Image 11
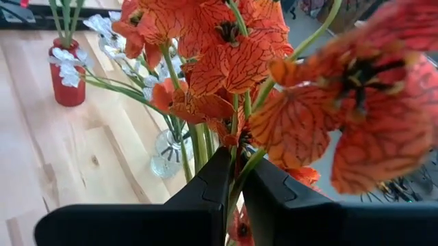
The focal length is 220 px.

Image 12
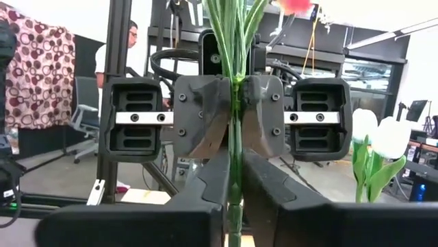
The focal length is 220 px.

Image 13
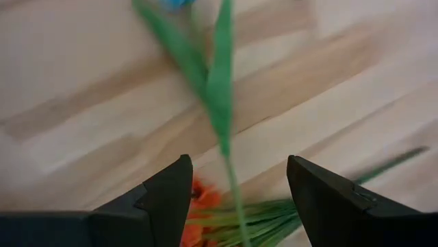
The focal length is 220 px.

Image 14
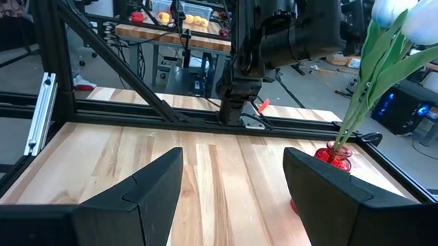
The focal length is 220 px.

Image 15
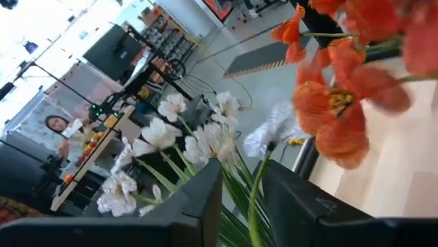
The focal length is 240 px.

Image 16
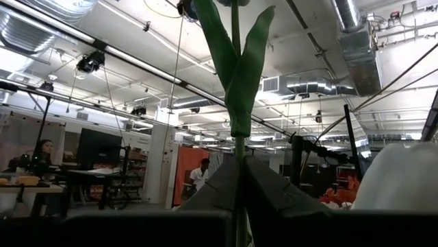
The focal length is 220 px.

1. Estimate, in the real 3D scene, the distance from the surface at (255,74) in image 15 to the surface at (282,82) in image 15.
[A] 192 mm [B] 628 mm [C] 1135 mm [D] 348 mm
B
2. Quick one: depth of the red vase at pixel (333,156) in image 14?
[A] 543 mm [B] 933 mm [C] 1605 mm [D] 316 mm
D
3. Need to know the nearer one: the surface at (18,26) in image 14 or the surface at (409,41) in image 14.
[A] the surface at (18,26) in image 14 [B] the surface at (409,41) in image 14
B
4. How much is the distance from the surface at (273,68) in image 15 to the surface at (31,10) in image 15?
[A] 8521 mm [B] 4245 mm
B
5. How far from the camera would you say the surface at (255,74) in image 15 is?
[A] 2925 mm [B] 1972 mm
A
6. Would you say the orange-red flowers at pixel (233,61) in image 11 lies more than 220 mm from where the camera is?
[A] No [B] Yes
A
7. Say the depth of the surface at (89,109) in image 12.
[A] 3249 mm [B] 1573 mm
A
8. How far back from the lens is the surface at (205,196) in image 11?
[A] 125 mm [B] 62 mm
B
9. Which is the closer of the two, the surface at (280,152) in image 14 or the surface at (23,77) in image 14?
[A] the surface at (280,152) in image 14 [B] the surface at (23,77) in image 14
A
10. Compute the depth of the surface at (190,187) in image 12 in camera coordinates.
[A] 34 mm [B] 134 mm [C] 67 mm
C
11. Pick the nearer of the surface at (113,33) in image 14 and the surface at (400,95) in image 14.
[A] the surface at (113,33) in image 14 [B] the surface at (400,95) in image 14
A
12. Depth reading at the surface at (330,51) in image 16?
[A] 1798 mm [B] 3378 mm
B
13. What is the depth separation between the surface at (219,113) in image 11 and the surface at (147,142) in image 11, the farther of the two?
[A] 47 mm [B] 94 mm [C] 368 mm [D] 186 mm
C
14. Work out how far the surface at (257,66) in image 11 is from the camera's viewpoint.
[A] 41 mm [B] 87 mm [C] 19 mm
B
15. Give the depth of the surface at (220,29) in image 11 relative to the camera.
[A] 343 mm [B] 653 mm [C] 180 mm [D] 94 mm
D
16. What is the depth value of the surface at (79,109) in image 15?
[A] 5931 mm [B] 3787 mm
B
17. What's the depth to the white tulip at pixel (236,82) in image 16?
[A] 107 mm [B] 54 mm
A
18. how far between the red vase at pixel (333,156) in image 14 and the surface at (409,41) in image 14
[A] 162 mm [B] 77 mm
A
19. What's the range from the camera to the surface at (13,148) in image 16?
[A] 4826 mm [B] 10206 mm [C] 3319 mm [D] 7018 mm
C
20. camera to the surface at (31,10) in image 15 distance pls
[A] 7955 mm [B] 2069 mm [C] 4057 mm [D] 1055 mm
C
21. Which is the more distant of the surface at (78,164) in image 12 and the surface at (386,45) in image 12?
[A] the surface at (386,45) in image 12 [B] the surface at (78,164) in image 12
A
